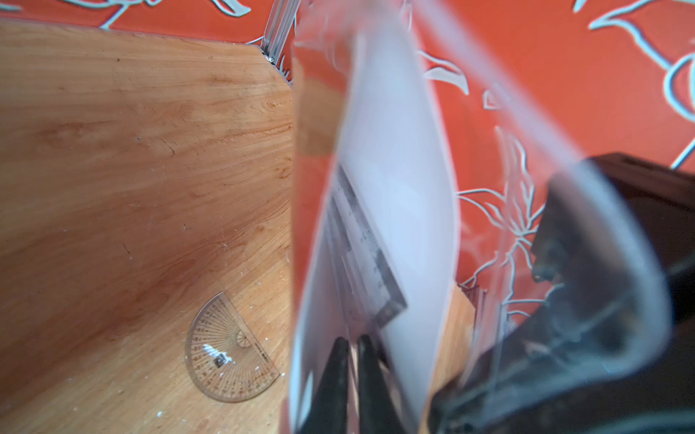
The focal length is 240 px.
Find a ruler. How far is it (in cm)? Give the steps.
Position in the image: (232, 369)
Edges: (195, 317), (251, 398)
Apparent size = √((251 - 195)² + (398 - 317)²) = 98 px
Actual size ≈ 8.7 cm
Distance from the camera = focal length · actual size / apparent size = 240 · 8.7 / 98 = 21.3 cm
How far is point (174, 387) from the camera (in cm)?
19.8
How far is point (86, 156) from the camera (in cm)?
24.6
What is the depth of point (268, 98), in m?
0.465
